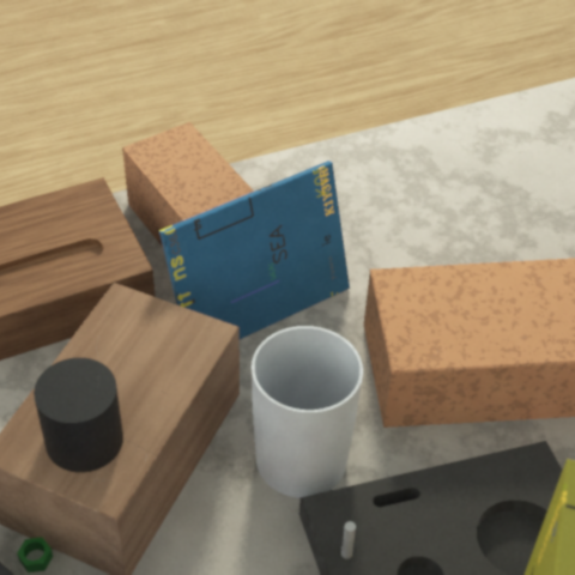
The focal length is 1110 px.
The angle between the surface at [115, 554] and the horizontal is 90°.
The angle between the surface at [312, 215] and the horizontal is 72°.
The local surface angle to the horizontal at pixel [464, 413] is 90°.
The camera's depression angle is 47°.
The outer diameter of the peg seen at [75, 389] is 3.3 cm.
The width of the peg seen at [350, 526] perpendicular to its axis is 0.4 cm.
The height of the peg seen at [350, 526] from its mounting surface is 2.2 cm.
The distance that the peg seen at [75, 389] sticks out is 3.4 cm.
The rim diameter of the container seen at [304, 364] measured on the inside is 4.4 cm.
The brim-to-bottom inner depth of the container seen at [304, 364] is 6.3 cm.
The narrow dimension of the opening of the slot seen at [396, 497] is 0.6 cm.
